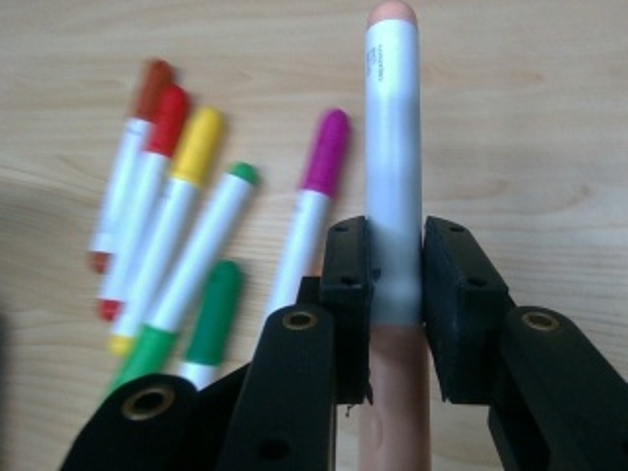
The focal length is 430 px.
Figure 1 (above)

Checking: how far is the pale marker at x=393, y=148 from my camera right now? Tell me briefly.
I'd say 10.6 centimetres.
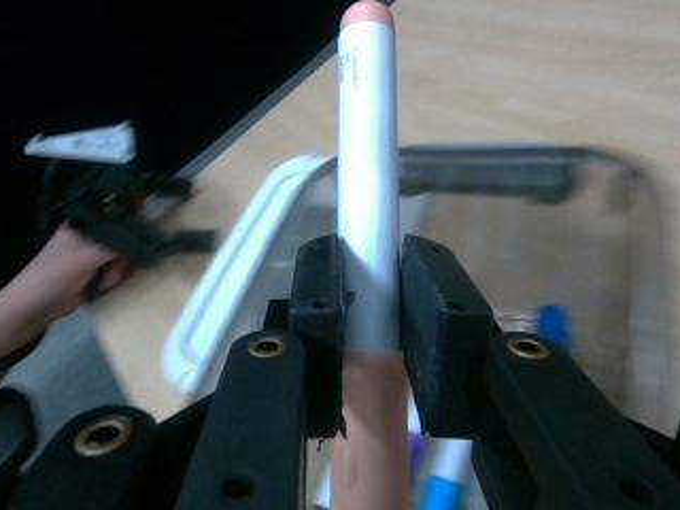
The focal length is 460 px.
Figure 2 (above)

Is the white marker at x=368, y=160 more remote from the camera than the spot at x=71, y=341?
No
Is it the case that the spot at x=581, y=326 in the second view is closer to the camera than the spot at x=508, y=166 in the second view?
No
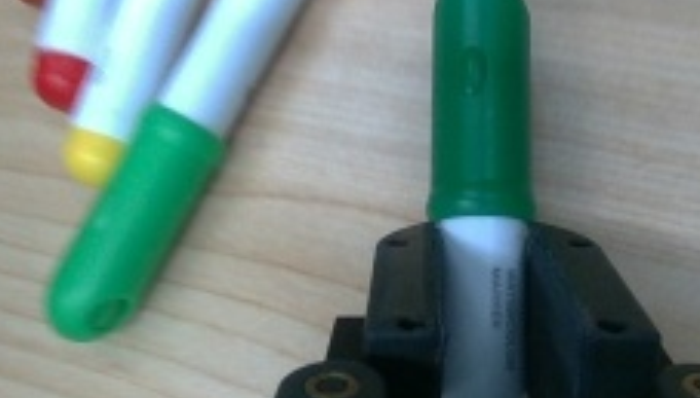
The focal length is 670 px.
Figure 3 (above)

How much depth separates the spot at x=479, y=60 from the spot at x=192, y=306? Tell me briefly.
Roughly 4.2 centimetres.
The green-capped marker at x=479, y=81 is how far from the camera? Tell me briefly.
Looks like 9.6 centimetres.
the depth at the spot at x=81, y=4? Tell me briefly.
Its depth is about 15.0 centimetres.
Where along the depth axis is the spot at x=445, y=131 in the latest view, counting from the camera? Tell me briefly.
The spot at x=445, y=131 in the latest view sits about 9.8 centimetres away.
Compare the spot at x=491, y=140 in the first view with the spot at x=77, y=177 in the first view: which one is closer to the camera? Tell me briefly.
The spot at x=491, y=140 in the first view, by the look of it.
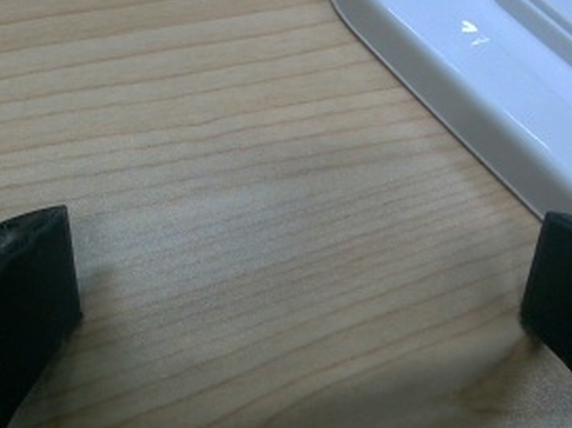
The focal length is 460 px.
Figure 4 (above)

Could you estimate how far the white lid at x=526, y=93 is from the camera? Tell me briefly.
The white lid at x=526, y=93 sits about 11.6 centimetres away.
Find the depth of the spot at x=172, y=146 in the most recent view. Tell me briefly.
It's 11.6 centimetres away.
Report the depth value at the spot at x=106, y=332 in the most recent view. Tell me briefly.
It's 9.7 centimetres away.
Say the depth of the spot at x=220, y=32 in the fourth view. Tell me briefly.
Roughly 13.2 centimetres from the viewpoint.
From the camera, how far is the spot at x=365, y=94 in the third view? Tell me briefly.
The spot at x=365, y=94 in the third view sits about 14.0 centimetres away.
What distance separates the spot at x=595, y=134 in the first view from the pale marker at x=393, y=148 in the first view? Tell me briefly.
I'd say 12.5 centimetres.
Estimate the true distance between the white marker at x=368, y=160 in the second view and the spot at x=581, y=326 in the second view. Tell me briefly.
Just about 23.2 centimetres.
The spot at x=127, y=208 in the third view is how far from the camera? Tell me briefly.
It's about 13.1 centimetres away.
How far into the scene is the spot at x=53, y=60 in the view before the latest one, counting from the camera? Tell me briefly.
About 14.8 centimetres.
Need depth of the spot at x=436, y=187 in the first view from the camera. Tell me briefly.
Maybe 19.2 centimetres.
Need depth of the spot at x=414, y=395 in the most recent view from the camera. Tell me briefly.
Somewhere near 9.6 centimetres.
